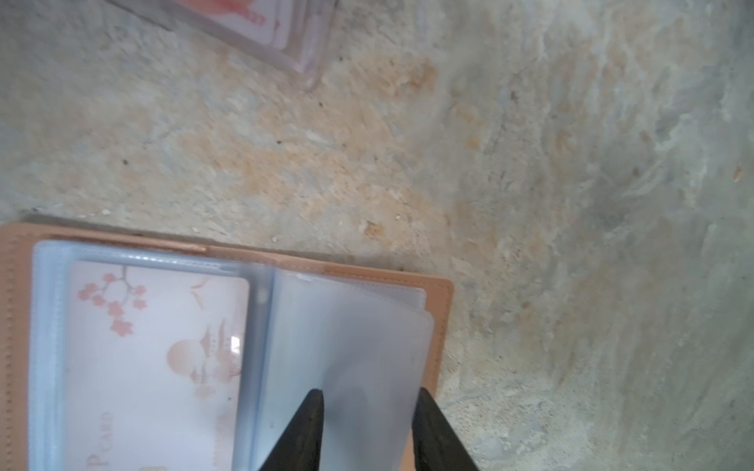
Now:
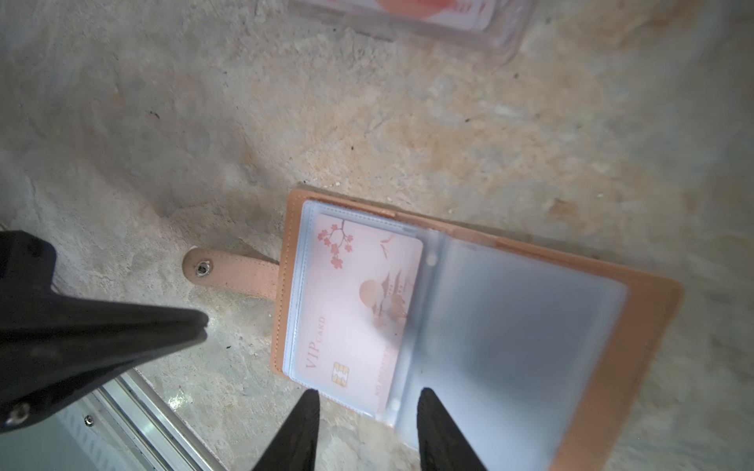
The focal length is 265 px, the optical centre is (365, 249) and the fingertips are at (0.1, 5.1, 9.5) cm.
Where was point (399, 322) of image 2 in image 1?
[231, 382]
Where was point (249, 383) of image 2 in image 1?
out of view
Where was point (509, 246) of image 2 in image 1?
[336, 270]
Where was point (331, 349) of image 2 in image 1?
[131, 453]
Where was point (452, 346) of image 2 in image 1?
[298, 386]
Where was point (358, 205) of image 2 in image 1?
[147, 241]
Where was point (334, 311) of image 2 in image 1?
[128, 398]
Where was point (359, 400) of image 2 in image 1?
out of view
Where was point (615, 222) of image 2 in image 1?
[410, 238]
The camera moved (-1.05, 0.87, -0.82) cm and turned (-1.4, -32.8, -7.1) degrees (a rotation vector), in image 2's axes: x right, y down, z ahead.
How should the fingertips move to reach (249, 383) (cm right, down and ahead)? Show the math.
Same point in image 1: out of view, so can't triangulate
Estimated depth ≈ 17.8 cm
Right of the camera ≈ -7.8 cm
Down from the camera ≈ 8.4 cm
From the fingertips = (right, down, depth) − fingertips = (-7.8, 8.4, 17.8) − (0.1, 5.1, 9.5) = (-7.9, 3.3, 8.3) cm
Would the fingertips close on that exact spot? no
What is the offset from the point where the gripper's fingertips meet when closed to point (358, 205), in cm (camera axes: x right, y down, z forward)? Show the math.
Same point in image 1: (147, 241)
Lens distortion: small
Corrected for the turn = (147, 241) rotated by (1.4, 32.8, 7.1) degrees = (336, 224)
Parallax in x = 336 − 358 = -22 px
Pixels from centre = 336 − 365 = -29 px
Depth = (focal length × move right − pixels from centre × move ahead) ÷ parallax = (265 × (-1.05) − (-29) × (-0.82)) ÷ (-22) = (-278.25 − 23.78) ÷ (-22) = -302.03 ÷ (-22) = 13.7 cm
Right of the camera = (x − centre x) × depth ÷ focal length = (358 − 365) × 13.7 ÷ 265 = -0.4 cm
Down from the camera = (y − centre y) × depth ÷ focal length = (205 − 249) × 13.7 ÷ 265 = -2.3 cm
From the fingertips = (right, down, depth) − fingertips = (-0.4, -2.3, 13.7) − (0.1, 5.1, 9.5) = (-0.5, -7.4, 4.2) cm
Would the fingertips close on that exact spot? no
